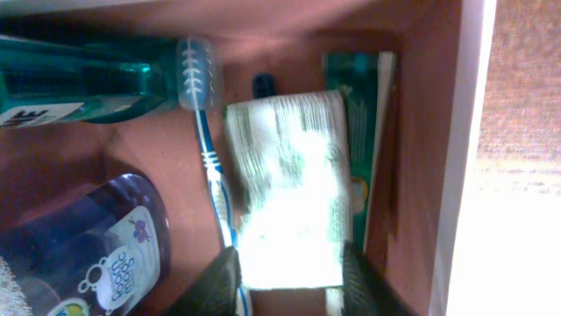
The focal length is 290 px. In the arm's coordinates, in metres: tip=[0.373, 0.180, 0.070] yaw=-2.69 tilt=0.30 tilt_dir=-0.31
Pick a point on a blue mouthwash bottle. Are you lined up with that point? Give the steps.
Blue mouthwash bottle: pixel (84, 254)
Going straight down, the gripper lands at: (292, 224)
Gap right in the image ~ -0.098 m
Gap up in the image ~ -0.020 m
Image right, in the arm's axes = (cos(yaw), sin(yaw)) = (cos(-2.69), sin(-2.69)) = (-0.900, -0.436)
Image up, in the arm's axes = (-sin(yaw), cos(yaw)) = (0.436, -0.900)
Move = gap right * image right + gap up * image up = -0.098 * (-0.900, -0.436) + (-0.020) * (0.436, -0.900) = (0.079, 0.061) m
Target = tip + move = (0.373, 0.180) + (0.079, 0.061) = (0.452, 0.241) m
Distance to move = sqrt(0.079**2 + 0.061**2) = 0.100 m
Lined up (within 0.02 m)? 0.100 >= 0.02, so no
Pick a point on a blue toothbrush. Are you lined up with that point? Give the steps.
Blue toothbrush: pixel (199, 83)
Going straight down, the gripper lands at: (292, 224)
Gap right in the image ~ -0.054 m
Gap up in the image ~ 0.060 m
Image right, in the arm's axes = (cos(yaw), sin(yaw)) = (cos(-2.69), sin(-2.69)) = (-0.900, -0.436)
Image up, in the arm's axes = (-sin(yaw), cos(yaw)) = (0.436, -0.900)
Move = gap right * image right + gap up * image up = -0.054 * (-0.900, -0.436) + 0.060 * (0.436, -0.900) = (0.075, -0.030) m
Target = tip + move = (0.373, 0.180) + (0.075, -0.030) = (0.448, 0.150) m
Distance to move = sqrt(0.075**2 + (-0.030)**2) = 0.081 m
Lined up (within 0.02 m)? 0.081 >= 0.02, so no
